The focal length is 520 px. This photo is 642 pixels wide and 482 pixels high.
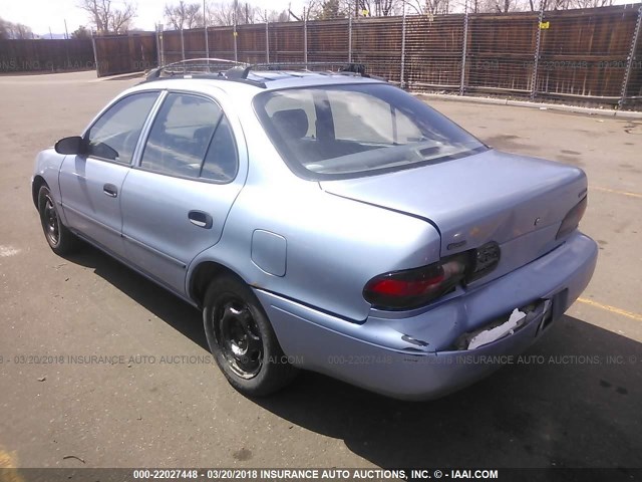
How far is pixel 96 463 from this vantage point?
2469 mm

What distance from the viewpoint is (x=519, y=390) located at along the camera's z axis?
2.91 m

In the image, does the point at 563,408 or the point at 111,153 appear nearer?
the point at 563,408

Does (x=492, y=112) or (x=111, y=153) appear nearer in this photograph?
(x=111, y=153)

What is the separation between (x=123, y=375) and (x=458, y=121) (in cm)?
1168

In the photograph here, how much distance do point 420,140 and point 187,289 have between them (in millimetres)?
1665

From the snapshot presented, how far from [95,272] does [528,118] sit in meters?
11.9

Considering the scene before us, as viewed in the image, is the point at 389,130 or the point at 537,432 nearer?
the point at 537,432

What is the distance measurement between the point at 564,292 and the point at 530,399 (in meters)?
0.62

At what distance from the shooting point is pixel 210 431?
8.74ft

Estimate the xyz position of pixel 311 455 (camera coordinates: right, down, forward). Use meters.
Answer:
(-0.05, 1.02, 2.49)

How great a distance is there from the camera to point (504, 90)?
54.8ft

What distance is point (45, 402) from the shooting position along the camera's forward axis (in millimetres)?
2900

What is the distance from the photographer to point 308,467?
2430 mm

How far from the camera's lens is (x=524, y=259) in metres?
2.52

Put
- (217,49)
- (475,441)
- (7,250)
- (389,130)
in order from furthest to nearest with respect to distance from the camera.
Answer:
(217,49)
(7,250)
(389,130)
(475,441)

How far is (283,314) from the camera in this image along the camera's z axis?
243cm

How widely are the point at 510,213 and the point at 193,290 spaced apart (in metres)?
1.81

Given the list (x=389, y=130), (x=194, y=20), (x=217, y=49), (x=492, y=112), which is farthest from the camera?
(x=194, y=20)

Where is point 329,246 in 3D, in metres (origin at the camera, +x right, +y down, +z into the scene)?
(0.04, 0.02, 2.21)

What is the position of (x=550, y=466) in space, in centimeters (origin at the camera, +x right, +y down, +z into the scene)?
(105, 103, 239)

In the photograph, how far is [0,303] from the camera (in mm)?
4051

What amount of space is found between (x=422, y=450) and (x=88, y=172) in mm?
3033
